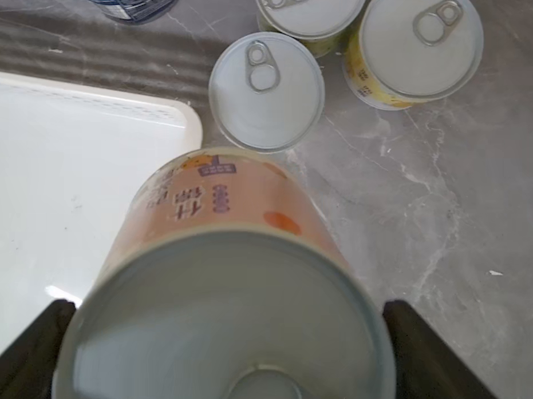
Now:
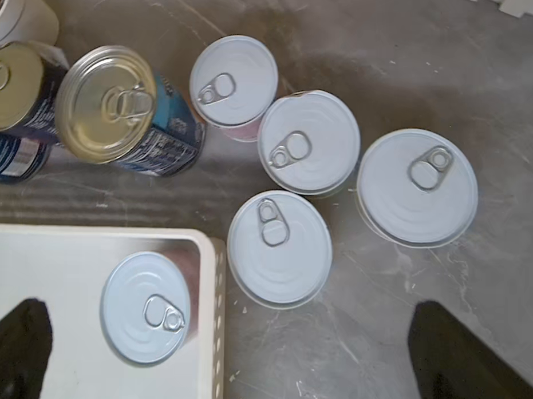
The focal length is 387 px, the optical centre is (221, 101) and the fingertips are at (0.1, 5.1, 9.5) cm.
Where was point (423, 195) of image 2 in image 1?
[425, 49]
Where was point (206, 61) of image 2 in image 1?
out of view
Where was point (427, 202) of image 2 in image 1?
[428, 56]
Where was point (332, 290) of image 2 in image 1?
[308, 150]
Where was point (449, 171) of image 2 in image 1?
[457, 26]
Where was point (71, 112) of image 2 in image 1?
out of view
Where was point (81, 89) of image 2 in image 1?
out of view
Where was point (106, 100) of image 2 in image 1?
out of view
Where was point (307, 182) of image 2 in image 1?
[304, 26]
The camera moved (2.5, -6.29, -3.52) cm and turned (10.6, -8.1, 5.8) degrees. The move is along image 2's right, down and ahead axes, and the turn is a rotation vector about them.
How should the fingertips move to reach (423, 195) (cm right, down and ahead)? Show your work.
Same point in image 1: (425, 49)
Lens distortion: small, but non-square pixels can throw off triangulation
Estimated depth ≈ 26.6 cm
Right of the camera ≈ 13.9 cm
Down from the camera ≈ 6.1 cm
From the fingertips = (right, down, depth) − fingertips = (13.9, 6.1, 26.6) − (0.1, 5.1, 9.5) = (13.8, 1.0, 17.1) cm
Between the fingers? no
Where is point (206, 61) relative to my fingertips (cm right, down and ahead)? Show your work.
Same point in image 1: out of view, so can't triangulate
Estimated depth ≈ 33.6 cm
Right of the camera ≈ -1.3 cm
Down from the camera ≈ -3.2 cm
From the fingertips = (right, down, depth) − fingertips = (-1.3, -3.2, 33.6) − (0.1, 5.1, 9.5) = (-1.4, -8.3, 24.1) cm
Between the fingers? no
